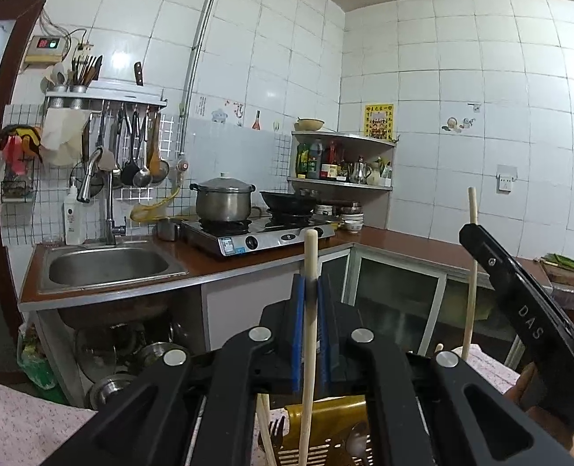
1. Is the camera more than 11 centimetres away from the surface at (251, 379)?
Nope.
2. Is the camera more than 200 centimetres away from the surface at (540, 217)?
Nope.
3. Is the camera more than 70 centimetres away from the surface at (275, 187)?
Yep.
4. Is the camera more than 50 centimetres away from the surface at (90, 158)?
Yep.
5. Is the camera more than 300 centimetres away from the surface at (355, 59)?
Nope.
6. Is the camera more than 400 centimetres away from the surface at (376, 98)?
Nope.
